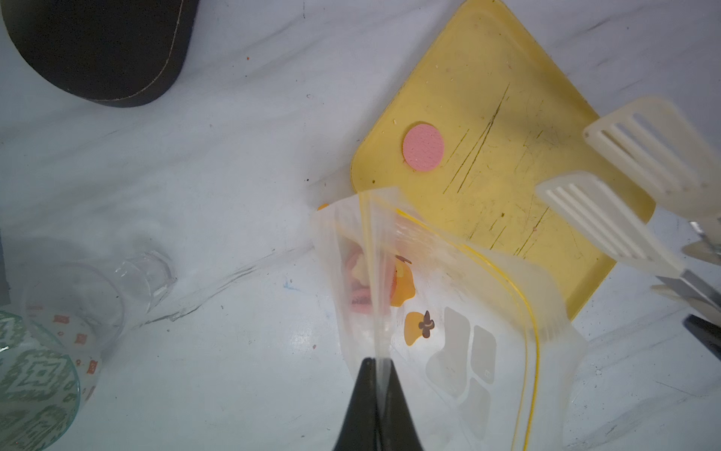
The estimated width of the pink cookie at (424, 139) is 1.7in.
